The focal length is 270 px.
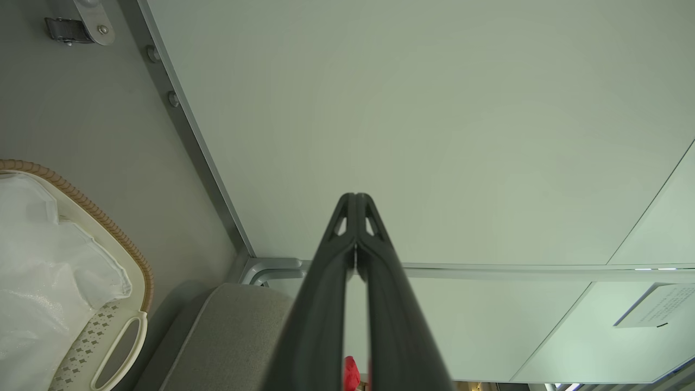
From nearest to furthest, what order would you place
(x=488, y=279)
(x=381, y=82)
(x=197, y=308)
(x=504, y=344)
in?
(x=381, y=82) < (x=197, y=308) < (x=488, y=279) < (x=504, y=344)

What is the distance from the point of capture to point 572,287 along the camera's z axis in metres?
0.86

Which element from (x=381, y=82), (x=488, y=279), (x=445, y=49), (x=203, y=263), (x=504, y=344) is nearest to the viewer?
(x=445, y=49)

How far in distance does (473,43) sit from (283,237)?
2.315ft

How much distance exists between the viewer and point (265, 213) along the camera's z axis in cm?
78.4

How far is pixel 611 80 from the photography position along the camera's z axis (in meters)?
0.48

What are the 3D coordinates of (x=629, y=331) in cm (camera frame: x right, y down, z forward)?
(113.6, 59.6, 100.5)

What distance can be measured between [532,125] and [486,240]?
368mm

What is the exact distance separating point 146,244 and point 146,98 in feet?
1.06

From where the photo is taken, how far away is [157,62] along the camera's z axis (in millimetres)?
593

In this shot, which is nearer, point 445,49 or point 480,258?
point 445,49

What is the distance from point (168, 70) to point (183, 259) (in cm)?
45.9

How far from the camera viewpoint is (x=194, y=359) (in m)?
0.50

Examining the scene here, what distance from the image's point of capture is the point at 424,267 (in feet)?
2.87

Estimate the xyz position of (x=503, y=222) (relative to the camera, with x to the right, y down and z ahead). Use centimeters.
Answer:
(42.5, 10.4, 72.6)

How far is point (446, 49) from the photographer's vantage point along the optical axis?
18.97 inches

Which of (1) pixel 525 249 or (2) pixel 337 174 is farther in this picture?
(1) pixel 525 249

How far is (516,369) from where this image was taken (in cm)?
129.0

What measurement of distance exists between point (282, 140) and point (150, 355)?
566 millimetres

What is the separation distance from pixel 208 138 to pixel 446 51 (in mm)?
559

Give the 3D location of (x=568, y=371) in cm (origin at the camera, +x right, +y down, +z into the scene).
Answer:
(110.4, 94.0, 126.8)

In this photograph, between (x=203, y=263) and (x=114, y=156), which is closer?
(x=114, y=156)

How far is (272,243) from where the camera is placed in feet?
2.85
